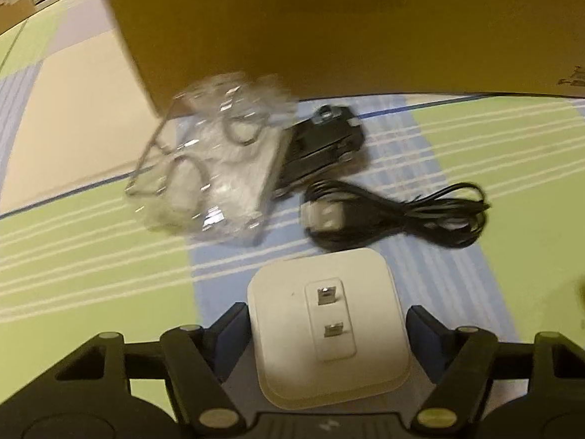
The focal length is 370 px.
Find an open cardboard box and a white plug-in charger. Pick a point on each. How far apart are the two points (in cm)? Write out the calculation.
Open cardboard box: at (364, 13), depth ~ 16.7 cm
White plug-in charger: at (279, 303), depth ~ 13.4 cm
Offset across the image ~ 14.0 cm
Depth offset = 16.7 - 13.4 = 3.3 cm
Straight-line distance = sqrt(offset across the image**2 + depth offset**2) = sqrt(14.0**2 + 3.3**2) = 14.4 cm
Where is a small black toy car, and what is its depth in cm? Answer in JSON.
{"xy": [324, 138], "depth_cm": 18.6}
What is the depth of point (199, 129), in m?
0.17
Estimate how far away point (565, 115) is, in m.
0.23
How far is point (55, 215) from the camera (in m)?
0.18
